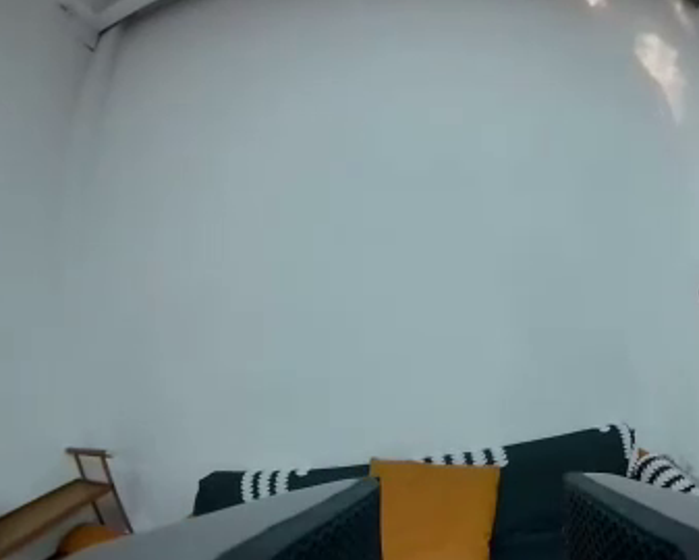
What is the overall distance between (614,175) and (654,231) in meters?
0.252

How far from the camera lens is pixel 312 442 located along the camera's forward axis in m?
0.989

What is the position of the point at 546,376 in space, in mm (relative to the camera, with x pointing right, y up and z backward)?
(604, -302, -812)

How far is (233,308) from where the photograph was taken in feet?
3.598

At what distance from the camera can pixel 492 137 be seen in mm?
930

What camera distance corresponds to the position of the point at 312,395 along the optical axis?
100.2 cm

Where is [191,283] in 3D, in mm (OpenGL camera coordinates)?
(-559, -1, -1148)

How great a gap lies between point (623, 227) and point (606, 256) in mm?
131

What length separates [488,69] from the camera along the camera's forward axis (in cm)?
95.8

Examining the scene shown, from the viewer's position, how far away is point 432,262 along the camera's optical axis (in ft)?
3.090

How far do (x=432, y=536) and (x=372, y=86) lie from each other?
138.1 centimetres

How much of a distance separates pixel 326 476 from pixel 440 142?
1.150m

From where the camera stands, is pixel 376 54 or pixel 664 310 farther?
pixel 376 54

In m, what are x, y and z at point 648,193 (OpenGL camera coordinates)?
(1.006, 0.361, -0.764)

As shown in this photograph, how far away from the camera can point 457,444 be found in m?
0.866

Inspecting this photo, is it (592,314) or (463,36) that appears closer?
(592,314)

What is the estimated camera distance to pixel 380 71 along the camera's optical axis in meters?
1.056

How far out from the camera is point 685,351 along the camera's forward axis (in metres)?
0.667

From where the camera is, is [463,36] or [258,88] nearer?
[463,36]

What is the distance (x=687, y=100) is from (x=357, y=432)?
187.3 centimetres

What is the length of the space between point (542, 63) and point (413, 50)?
0.474m
